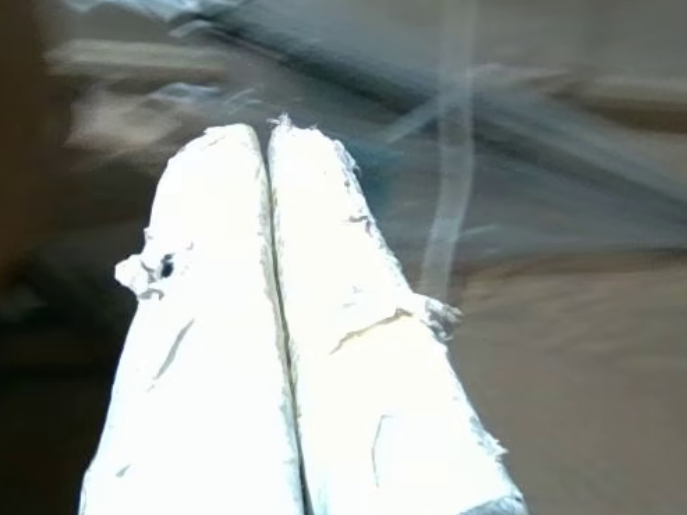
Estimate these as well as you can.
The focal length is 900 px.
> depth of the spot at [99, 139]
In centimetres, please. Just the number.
93.8
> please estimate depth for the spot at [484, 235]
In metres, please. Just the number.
0.853
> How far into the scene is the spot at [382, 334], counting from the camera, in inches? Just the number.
3.4
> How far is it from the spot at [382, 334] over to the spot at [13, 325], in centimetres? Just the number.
83.0
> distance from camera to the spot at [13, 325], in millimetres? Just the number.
846
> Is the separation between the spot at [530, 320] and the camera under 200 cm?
yes
